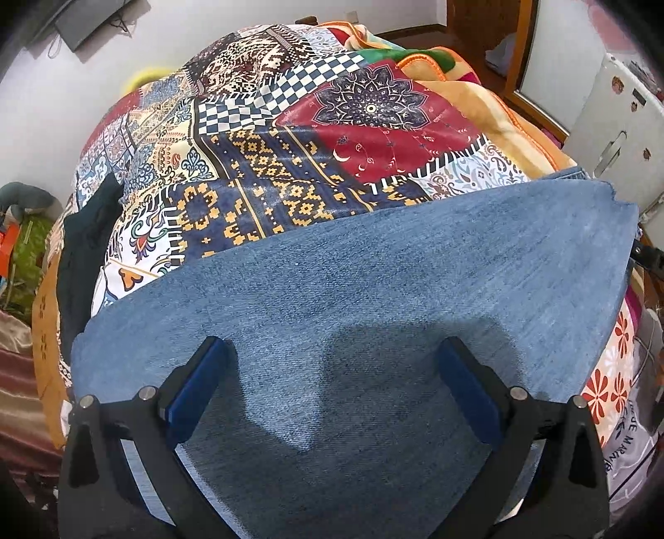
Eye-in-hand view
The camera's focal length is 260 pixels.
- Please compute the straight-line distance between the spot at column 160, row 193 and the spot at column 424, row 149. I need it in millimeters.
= 241
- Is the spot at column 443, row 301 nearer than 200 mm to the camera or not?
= yes
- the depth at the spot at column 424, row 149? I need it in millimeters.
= 200
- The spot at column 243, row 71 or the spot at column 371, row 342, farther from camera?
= spot at column 243, row 71
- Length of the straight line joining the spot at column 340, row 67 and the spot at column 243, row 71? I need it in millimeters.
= 171
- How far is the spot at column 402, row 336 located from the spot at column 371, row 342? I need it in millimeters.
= 15
